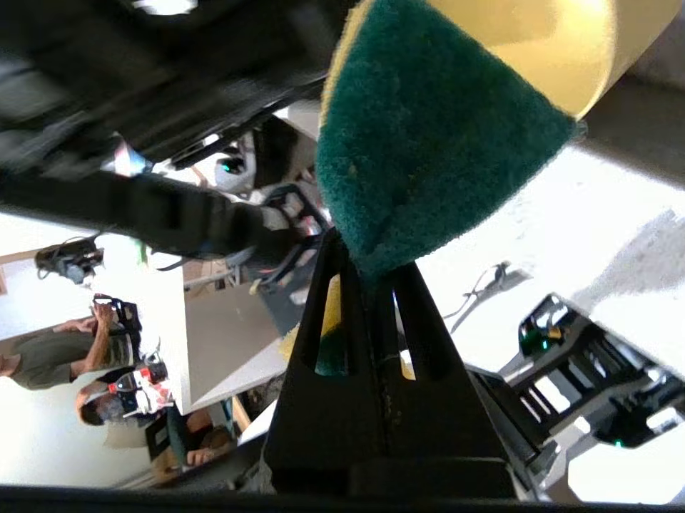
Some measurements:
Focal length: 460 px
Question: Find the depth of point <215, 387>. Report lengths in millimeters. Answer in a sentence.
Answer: That's 1704 millimeters.

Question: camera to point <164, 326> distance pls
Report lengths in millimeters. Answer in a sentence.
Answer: The depth is 1602 millimeters.

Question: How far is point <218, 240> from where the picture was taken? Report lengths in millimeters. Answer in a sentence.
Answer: It's 522 millimeters away.

